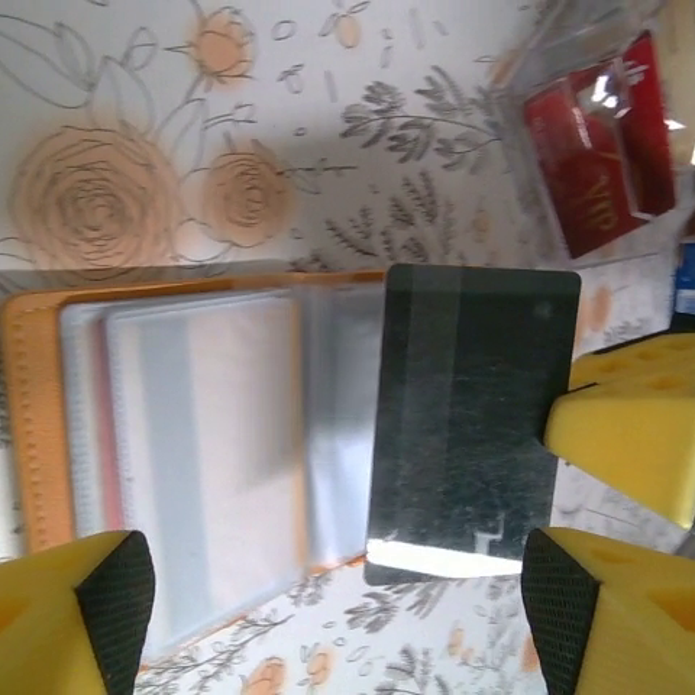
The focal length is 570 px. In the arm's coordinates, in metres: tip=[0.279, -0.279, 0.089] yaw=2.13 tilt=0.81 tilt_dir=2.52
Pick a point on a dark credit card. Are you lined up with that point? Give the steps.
Dark credit card: at (474, 420)
Going straight down, the gripper lands at: (156, 457)
Error right in the picture ≈ 0.066 m
Error up in the picture ≈ 0.005 m
Picture right, in the arm's axes = (cos(yaw), sin(yaw)) = (cos(2.13), sin(2.13)) = (-0.531, 0.848)
Picture up, in the arm's axes = (-sin(yaw), cos(yaw)) = (-0.848, -0.531)
Move = error right × picture right + error up × picture up = 0.066 × (-0.531, 0.848) + 0.005 × (-0.848, -0.531) = (-0.039, 0.053) m
Goal = tip + move = (0.279, -0.279) + (-0.039, 0.053) = (0.240, -0.226) m
Length of the move = √((-0.039)² + 0.053²) = 0.066 m
Lined up (within 0.02 m)? 0.066 ≥ 0.02, so no
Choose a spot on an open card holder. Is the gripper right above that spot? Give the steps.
Open card holder: at (47, 420)
Going straight down, the gripper lands at: (156, 457)
Error right in the picture ≈ -0.023 m
Error up in the picture ≈ 0.014 m
Picture right, in the arm's axes = (cos(yaw), sin(yaw)) = (cos(2.13), sin(2.13)) = (-0.531, 0.848)
Picture up, in the arm's axes = (-sin(yaw), cos(yaw)) = (-0.848, -0.531)
Move = error right × picture right + error up × picture up = -0.023 × (-0.531, 0.848) + 0.014 × (-0.848, -0.531) = (0.000, -0.027) m
Goal = tip + move = (0.279, -0.279) + (0.000, -0.027) = (0.279, -0.306) m
Length of the move = √(0.000² + (-0.027)²) = 0.027 m
Lined up (within 0.02 m)? 0.027 ≥ 0.02, so no
